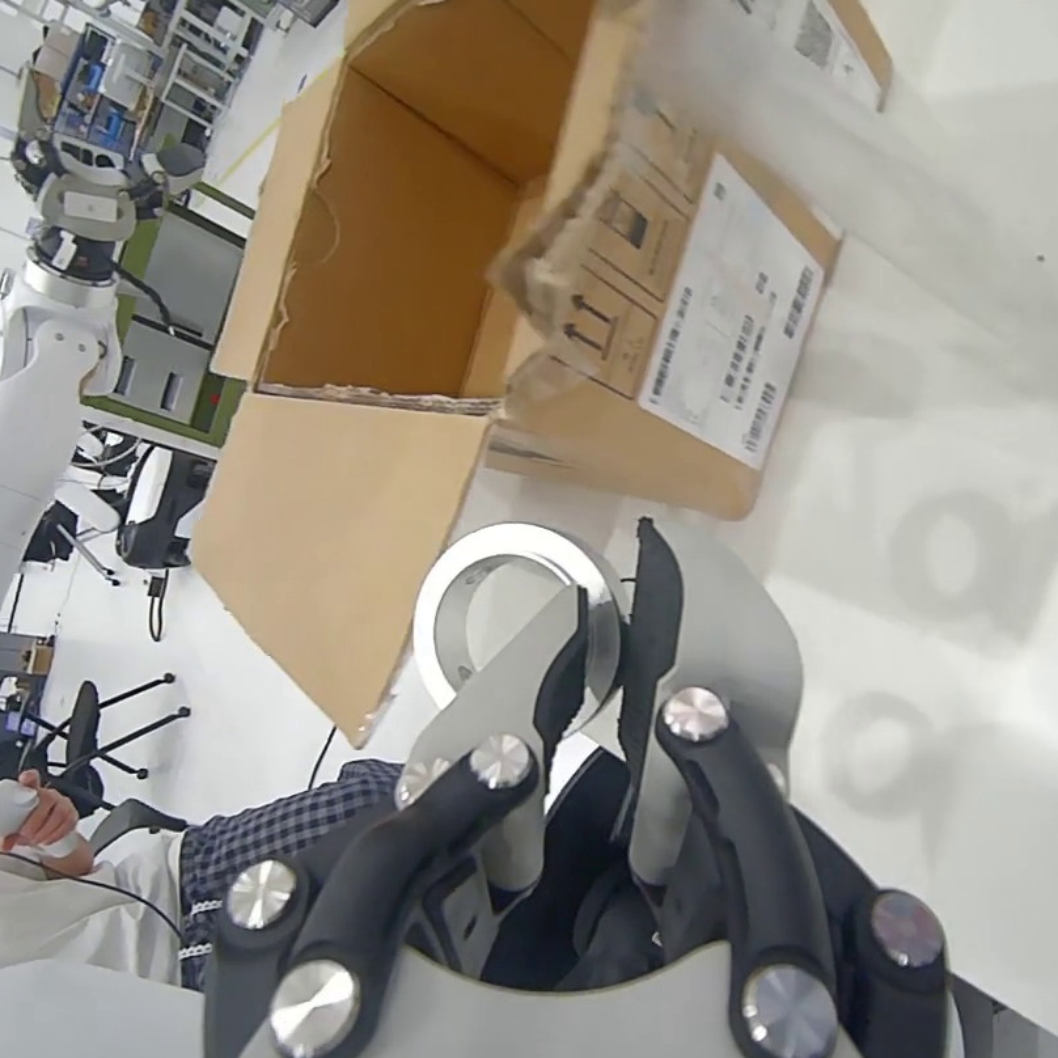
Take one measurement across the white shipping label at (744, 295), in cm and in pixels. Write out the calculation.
True size: about 10.1 cm
Opposite edges: (699, 438), (772, 208)
Size in pixels = sqrt((772 - 699)^2 + (438 - 208)^2) = 241 px
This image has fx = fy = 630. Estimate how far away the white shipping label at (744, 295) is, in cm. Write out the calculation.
Depth = focal length * true size / size in pixels = 630 * 10.1 / 241 = 26.4 cm
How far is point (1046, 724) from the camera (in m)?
0.216
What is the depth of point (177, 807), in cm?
261.0
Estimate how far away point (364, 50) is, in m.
0.381
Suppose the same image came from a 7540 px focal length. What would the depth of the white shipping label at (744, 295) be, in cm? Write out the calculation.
Depth = focal length * true size / size in pixels = 7540 * 10.1 / 241 = 316.0 cm
